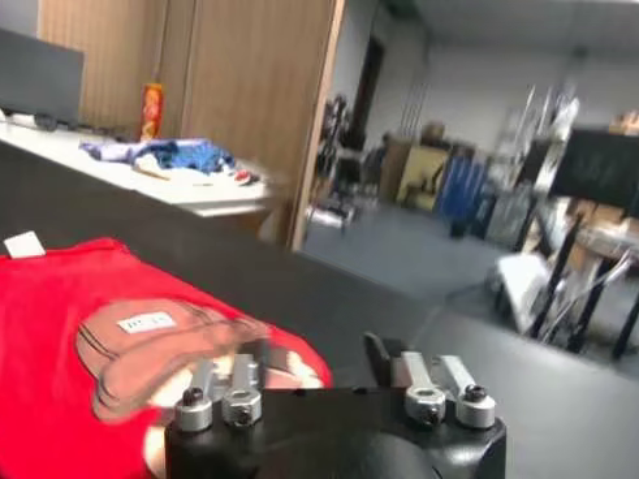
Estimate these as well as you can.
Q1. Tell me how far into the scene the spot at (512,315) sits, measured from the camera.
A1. The depth is 3.195 m.

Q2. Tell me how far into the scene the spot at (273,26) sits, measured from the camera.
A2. The depth is 1.451 m.

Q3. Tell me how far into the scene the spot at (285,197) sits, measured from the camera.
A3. The depth is 1.263 m.

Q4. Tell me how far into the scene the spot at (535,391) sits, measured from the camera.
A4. The depth is 0.390 m.

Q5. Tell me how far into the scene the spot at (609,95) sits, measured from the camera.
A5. The depth is 6.402 m.

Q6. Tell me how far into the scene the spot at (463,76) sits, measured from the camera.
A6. The depth is 7.001 m.

